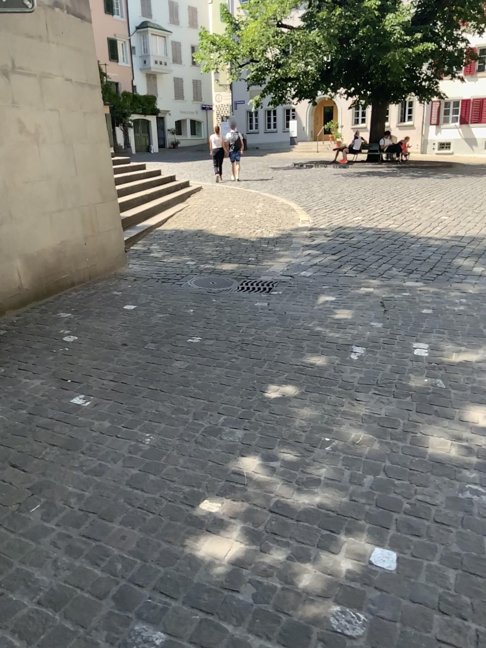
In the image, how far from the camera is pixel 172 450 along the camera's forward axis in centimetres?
249

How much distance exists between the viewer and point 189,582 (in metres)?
1.74

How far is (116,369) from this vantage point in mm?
3354

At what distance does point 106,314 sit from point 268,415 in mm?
2086

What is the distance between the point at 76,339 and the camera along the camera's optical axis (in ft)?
12.6

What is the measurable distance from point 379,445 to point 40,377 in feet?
6.58

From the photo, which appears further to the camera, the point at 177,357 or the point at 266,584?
the point at 177,357

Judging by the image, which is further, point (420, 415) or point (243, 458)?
point (420, 415)

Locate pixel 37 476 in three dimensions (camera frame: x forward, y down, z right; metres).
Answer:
(2.29, 0.65, -0.88)

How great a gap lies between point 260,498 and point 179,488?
34 cm

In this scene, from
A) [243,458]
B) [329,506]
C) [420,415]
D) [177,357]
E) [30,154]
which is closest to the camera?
[329,506]

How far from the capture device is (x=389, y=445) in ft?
8.33

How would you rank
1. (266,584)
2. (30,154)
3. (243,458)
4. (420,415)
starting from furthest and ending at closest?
(30,154) > (420,415) > (243,458) > (266,584)

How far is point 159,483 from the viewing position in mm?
2248

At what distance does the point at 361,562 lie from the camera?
6.03 ft

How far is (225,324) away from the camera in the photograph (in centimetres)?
414

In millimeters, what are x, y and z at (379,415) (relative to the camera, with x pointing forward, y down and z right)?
(2814, 487, 710)

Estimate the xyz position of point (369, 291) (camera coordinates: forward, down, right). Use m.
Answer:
(4.84, -0.28, 1.13)

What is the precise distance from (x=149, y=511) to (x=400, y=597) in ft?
3.11

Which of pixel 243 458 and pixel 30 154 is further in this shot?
pixel 30 154

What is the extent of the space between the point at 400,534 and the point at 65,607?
3.83 ft

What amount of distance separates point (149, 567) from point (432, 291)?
3.82 metres

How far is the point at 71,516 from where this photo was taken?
205 cm
